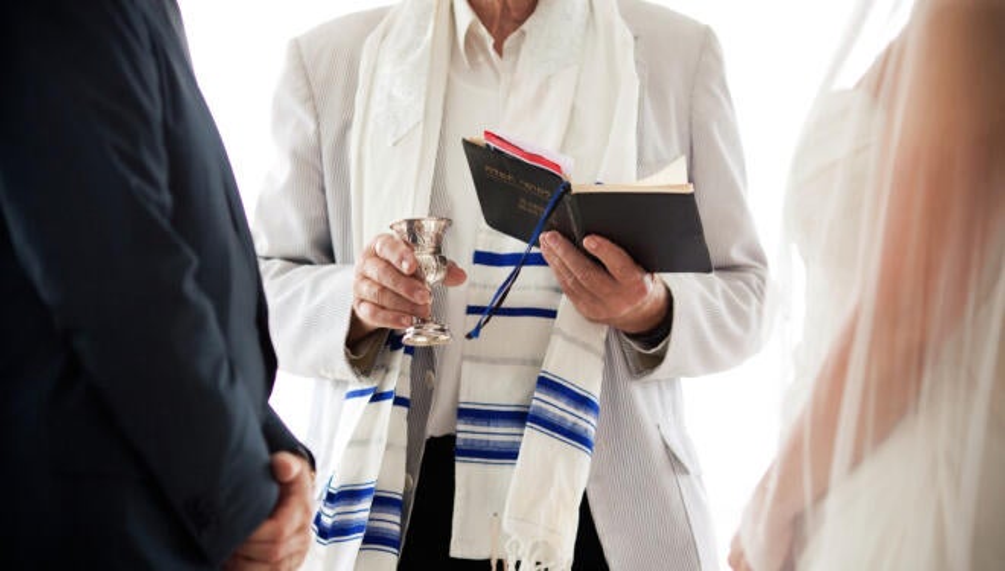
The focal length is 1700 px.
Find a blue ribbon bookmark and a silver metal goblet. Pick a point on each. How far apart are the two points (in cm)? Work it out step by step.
Blue ribbon bookmark: at (518, 265), depth ≈ 179.6 cm
Silver metal goblet: at (427, 271), depth ≈ 173.9 cm
Offset across the image ≈ 9.4 cm
Depth offset = 179.6 - 173.9 = 5.7 cm
Straight-line distance = √(offset across the image² + depth offset²) = √(9.4² + 5.7²) = 11.0 cm
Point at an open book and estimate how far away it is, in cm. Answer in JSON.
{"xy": [591, 204], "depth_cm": 167.9}
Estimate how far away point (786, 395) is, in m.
1.429
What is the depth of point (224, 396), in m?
1.332
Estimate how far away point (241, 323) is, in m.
1.399
